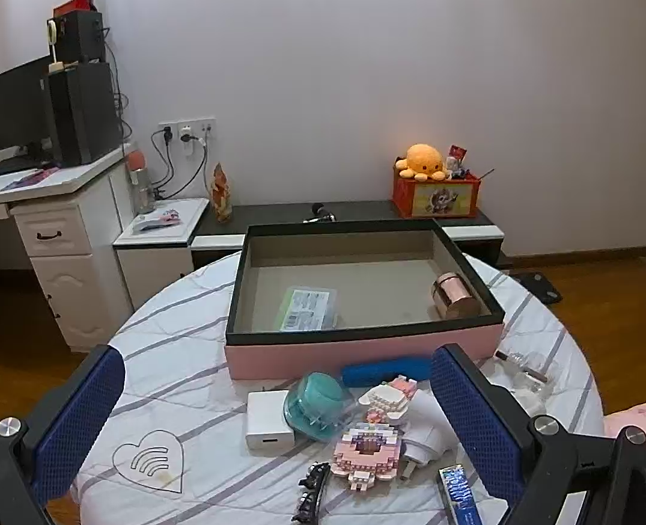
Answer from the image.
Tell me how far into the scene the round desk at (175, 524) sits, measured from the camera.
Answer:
20.9 cm
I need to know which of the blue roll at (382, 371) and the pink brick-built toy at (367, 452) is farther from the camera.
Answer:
the blue roll
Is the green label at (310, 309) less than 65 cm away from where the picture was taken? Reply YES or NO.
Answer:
YES
